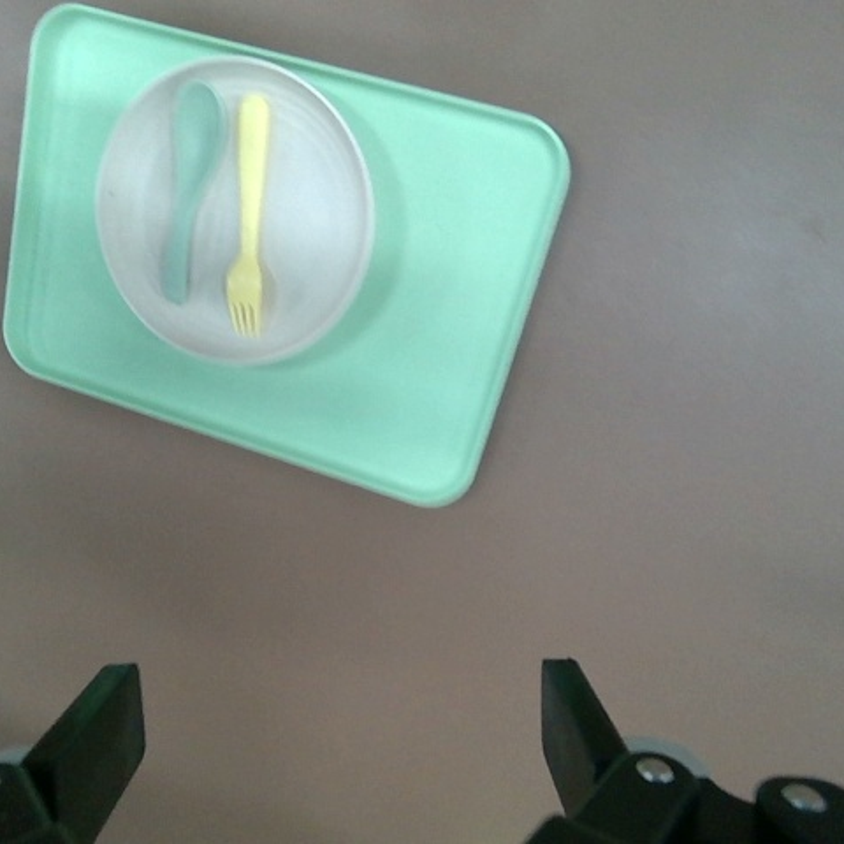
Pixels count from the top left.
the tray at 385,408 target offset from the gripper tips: right 0 inches, then up 1 inch, then forward 13 inches
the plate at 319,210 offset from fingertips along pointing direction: 12 inches
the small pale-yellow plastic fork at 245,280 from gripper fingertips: 14 inches
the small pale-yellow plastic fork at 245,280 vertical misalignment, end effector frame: up 5 inches
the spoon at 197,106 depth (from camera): 17 inches
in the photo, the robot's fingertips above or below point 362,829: above
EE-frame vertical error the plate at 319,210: up 7 inches
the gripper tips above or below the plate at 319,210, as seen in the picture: below
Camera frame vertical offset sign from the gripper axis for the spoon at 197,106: up
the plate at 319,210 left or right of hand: left
